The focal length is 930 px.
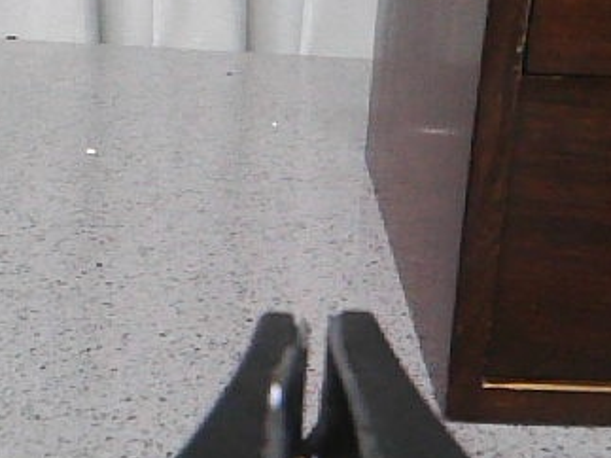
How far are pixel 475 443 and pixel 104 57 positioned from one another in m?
0.509

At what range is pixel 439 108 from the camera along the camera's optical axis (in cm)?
32.1

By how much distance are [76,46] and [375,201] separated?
1.220ft

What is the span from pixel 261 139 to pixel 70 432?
295 millimetres

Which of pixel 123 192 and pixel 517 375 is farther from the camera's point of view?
pixel 123 192

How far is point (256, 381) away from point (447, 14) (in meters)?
0.237

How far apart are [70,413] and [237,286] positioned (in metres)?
0.101

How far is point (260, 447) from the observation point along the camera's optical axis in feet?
0.276

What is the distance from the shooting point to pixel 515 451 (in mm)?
300

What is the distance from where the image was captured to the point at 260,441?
0.085 m

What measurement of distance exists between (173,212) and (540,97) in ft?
0.755

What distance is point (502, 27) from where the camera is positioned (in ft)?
0.850

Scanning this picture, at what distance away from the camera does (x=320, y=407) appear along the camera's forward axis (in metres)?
0.107

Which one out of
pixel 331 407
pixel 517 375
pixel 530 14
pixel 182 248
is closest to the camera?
pixel 331 407

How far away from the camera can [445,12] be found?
31.3 cm

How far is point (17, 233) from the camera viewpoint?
0.424m

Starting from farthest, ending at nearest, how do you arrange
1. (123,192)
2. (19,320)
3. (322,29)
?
(322,29) → (123,192) → (19,320)

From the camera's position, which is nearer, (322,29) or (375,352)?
(375,352)

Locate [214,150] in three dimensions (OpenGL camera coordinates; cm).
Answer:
(-5.3, 4.5, -53.8)

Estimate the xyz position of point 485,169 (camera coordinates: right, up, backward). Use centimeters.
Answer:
(5.3, 1.8, -27.5)

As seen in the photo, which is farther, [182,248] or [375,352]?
[182,248]

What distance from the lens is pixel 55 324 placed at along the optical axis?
354 millimetres

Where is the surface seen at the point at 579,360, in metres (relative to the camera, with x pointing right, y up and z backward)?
(0.087, -0.041, -0.303)
